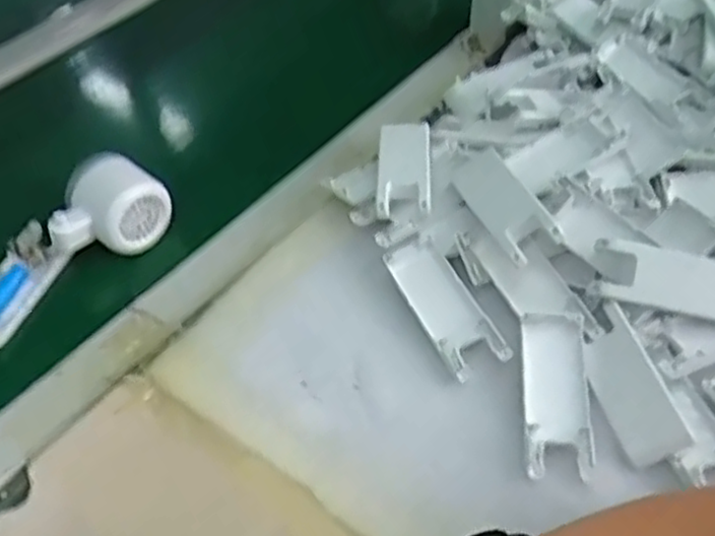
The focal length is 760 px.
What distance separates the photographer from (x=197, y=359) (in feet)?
1.617

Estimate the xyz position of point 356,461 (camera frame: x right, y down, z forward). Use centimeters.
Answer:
(0.0, 11.5, 44.8)

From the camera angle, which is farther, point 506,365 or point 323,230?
point 323,230

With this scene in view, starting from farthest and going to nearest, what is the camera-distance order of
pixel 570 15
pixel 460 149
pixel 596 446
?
pixel 570 15
pixel 460 149
pixel 596 446

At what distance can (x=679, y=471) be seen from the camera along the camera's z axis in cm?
43.0

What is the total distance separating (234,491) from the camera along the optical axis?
43.8cm

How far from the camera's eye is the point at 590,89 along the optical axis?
0.599m

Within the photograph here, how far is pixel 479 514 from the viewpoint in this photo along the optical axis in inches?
16.55

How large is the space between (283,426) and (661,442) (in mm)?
222

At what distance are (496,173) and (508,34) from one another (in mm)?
196

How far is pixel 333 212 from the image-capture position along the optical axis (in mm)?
550

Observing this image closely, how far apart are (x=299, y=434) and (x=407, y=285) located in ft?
0.407

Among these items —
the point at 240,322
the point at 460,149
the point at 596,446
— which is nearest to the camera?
the point at 596,446

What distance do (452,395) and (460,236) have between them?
11.3 cm

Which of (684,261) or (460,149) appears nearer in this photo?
(684,261)

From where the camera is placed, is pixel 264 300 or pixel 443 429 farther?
pixel 264 300

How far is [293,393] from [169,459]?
0.084 m

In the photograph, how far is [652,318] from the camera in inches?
19.03

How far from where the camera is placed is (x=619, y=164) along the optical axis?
0.548m

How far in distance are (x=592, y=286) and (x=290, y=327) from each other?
0.197m

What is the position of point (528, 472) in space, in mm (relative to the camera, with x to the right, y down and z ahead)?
(98, 117, 434)

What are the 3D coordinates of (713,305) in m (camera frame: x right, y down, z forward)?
(0.225, 0.023, 0.479)

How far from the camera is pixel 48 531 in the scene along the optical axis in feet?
1.401
